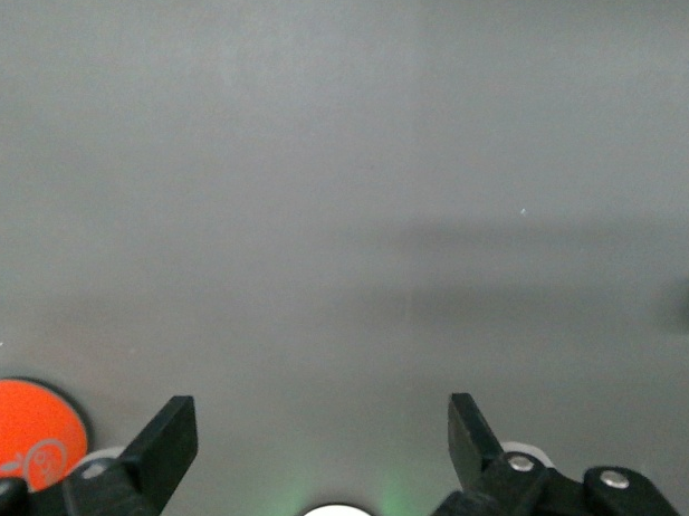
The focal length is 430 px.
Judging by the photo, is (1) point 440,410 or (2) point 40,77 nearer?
(2) point 40,77

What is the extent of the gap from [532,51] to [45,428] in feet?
2.481

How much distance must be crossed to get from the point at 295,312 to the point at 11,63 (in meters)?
0.437

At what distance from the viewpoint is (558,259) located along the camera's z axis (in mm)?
536

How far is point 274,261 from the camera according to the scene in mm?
553

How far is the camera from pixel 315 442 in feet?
2.077

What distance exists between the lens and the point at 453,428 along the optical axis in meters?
0.144

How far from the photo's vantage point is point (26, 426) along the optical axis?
1.824 ft

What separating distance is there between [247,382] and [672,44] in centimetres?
65.4

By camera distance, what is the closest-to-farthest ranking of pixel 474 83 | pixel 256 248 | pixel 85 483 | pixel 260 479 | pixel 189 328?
pixel 85 483 → pixel 474 83 → pixel 256 248 → pixel 189 328 → pixel 260 479

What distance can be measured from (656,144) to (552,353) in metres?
0.284

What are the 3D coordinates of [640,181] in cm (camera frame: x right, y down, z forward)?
(35.1, -9.1, 50.3)

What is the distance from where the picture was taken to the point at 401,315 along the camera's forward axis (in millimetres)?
567

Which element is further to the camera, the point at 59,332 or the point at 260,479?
the point at 260,479

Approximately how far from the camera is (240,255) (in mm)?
552

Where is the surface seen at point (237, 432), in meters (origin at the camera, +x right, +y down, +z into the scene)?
(-0.157, 0.256, 0.634)

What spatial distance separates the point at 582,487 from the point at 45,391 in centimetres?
70.4

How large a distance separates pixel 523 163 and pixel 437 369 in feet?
0.945

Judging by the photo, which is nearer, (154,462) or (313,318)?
(154,462)

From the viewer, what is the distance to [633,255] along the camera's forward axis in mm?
530

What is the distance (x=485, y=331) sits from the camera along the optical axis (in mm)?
569

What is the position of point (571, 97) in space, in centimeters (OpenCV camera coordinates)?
(25.5, -18.0, 48.0)

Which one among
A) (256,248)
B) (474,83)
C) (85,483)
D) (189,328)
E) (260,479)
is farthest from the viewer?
(260,479)
